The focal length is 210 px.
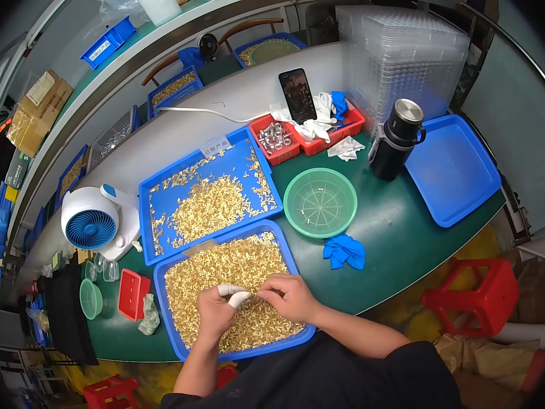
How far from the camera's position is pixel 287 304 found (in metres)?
0.344

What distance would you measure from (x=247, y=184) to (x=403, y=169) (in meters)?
0.422

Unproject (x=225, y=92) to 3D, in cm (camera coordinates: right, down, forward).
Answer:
(-12.2, -29.4, 48.3)

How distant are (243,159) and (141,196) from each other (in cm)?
36.4

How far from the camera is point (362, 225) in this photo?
47.2cm

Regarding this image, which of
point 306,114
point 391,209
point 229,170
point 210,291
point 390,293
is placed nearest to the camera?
point 210,291

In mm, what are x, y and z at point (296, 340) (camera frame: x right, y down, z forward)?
(54, 291, 378)

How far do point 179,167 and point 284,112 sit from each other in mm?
372

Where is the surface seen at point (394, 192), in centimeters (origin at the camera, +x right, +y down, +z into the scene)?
(31.9, -3.2, 48.1)

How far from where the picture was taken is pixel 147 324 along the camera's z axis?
0.441m

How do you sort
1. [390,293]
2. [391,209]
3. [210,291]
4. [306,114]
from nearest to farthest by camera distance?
[210,291]
[390,293]
[391,209]
[306,114]

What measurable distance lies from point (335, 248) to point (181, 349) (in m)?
0.475

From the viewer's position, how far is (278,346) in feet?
1.250

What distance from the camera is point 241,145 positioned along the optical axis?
61.1 centimetres

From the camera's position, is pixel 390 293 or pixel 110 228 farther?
pixel 110 228

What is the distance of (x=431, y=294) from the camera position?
912 mm

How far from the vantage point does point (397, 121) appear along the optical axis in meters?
0.315

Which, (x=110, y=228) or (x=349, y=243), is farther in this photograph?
(x=110, y=228)

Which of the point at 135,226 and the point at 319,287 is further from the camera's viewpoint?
the point at 135,226

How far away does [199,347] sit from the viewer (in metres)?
0.310

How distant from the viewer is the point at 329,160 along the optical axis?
545mm

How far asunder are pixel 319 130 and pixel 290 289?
0.383 meters

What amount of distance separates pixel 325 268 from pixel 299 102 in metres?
0.424
